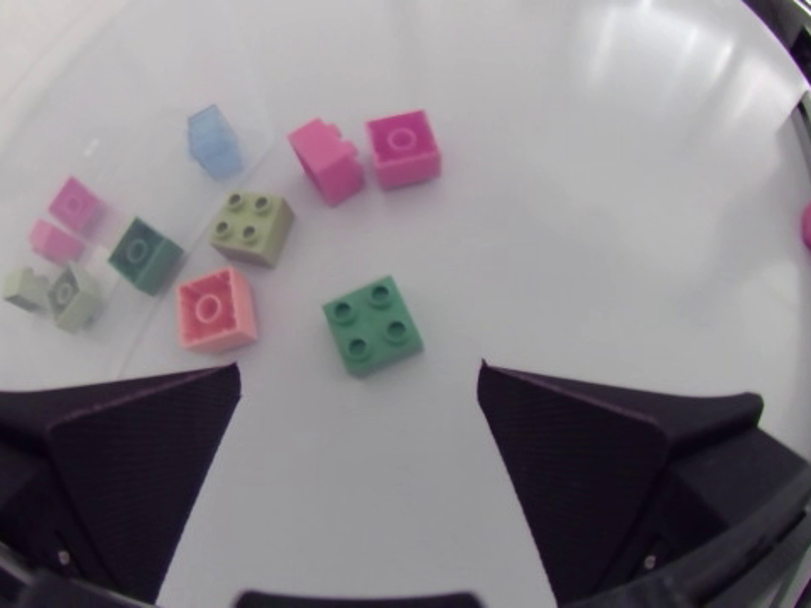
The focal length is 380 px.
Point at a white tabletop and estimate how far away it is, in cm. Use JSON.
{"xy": [595, 201], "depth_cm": 16.8}
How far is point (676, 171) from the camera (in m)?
0.163
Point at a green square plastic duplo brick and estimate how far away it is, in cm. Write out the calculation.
Position in the image: (374, 325)
Edge pixels: (355, 291), (388, 363)
Size in pixels = √((388 − 355)² + (363 − 291)²) = 79 px
Actual size ≈ 3.2 cm
Distance from the camera = focal length × actual size ÷ size in pixels = 380 × 3.2 ÷ 79 = 15.4 cm
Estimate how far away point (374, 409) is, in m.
0.156
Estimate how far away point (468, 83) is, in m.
0.210
